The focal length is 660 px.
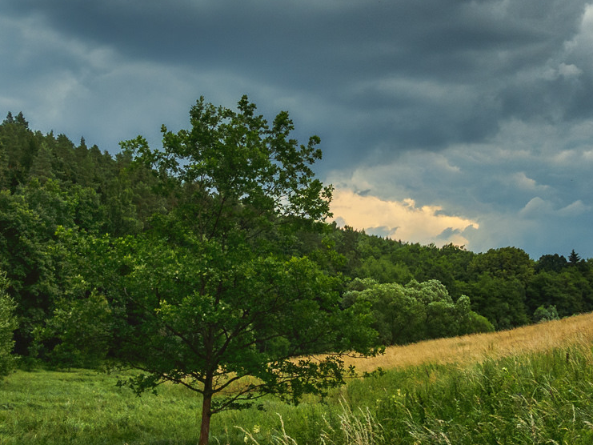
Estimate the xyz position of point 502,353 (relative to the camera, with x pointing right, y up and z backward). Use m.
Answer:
(6.50, -4.03, -19.78)

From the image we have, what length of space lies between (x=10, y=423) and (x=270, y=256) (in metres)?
12.4

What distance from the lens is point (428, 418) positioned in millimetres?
9282

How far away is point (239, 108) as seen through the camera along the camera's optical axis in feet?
50.1

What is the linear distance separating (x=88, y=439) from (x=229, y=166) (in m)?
8.67

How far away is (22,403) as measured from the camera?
2794 cm

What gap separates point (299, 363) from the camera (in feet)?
51.5

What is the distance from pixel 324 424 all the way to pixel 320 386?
423 centimetres

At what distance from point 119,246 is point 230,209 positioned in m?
2.64

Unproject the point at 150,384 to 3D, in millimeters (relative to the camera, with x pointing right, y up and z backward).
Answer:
(-3175, -3668, -15513)

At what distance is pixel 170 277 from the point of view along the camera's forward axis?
1348cm

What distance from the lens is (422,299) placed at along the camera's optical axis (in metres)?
72.7

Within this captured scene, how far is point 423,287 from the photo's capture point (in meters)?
73.9

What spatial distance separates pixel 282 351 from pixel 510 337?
19.5m

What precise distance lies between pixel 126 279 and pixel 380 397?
241 inches

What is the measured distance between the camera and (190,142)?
15.1 meters

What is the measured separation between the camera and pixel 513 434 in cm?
734

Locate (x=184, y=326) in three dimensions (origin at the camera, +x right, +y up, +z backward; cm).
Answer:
(-214, -207, -1362)
